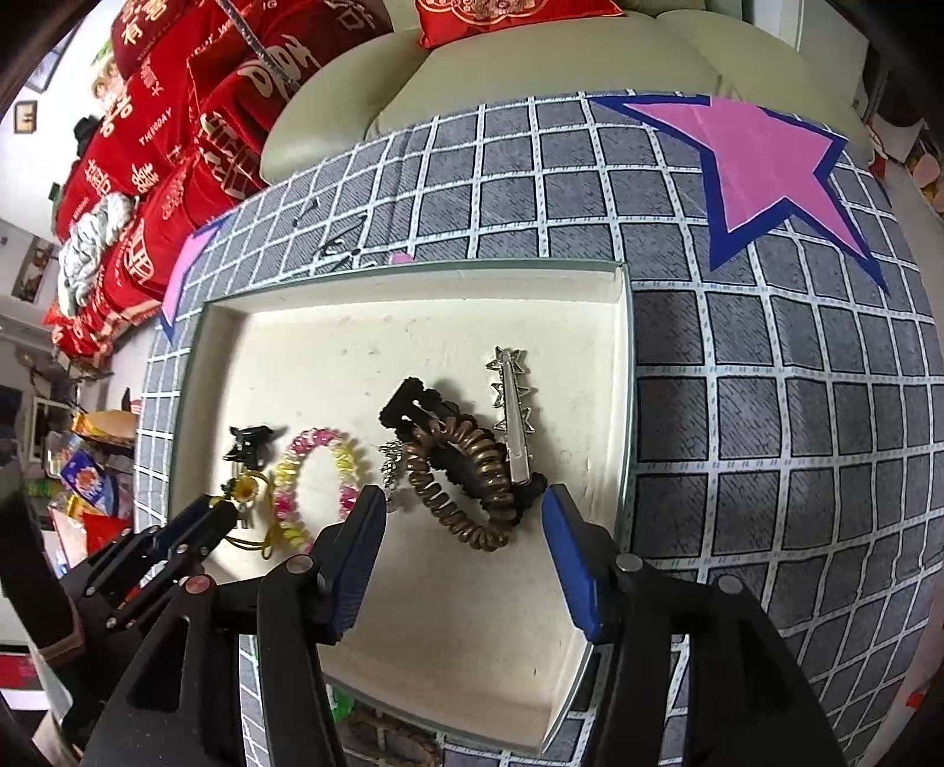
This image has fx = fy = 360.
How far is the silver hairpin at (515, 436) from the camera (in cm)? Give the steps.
Physical span ≈ 6.1 cm
Opposite edges: (504, 349), (522, 484)
Span in pixels = √((522 - 504)² + (484 - 349)²) = 136 px
Depth = focal length · physical span / span in pixels = 360 · 6.1 / 136 = 16.1 cm
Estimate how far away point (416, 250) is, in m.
0.20
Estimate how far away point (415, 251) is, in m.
0.20
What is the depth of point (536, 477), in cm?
15.0
